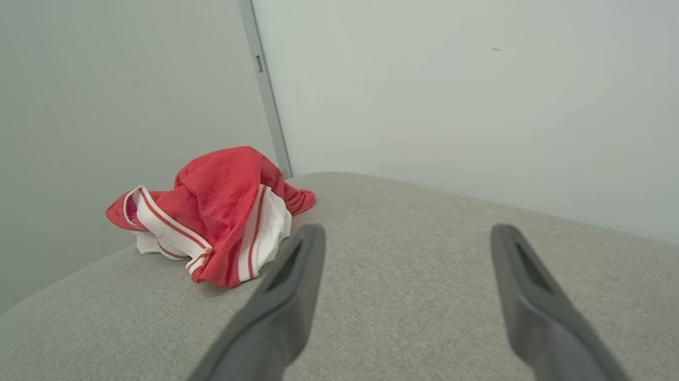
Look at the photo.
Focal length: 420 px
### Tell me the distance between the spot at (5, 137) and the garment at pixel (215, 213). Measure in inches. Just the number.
20.8

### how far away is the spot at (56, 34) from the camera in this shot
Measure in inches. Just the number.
29.8

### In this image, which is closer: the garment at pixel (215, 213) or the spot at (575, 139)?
garment at pixel (215, 213)

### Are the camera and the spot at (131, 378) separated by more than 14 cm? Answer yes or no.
yes

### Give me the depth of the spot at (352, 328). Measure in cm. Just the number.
30.6

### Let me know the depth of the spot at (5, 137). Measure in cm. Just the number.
74.0

